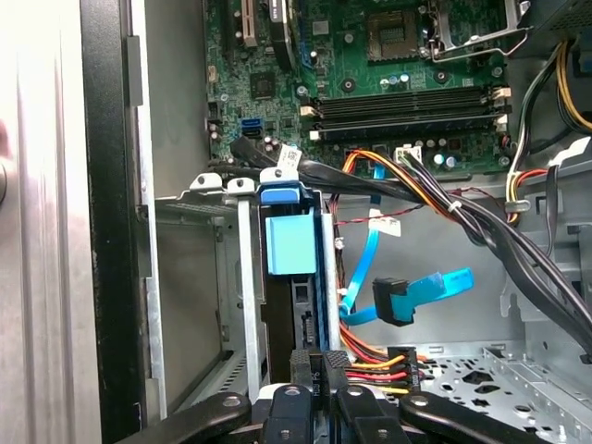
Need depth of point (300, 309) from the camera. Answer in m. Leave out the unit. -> 0.171
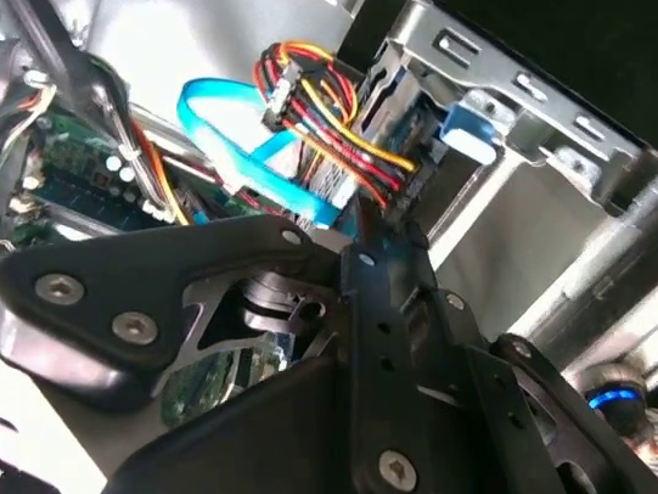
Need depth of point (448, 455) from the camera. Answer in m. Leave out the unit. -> 0.076
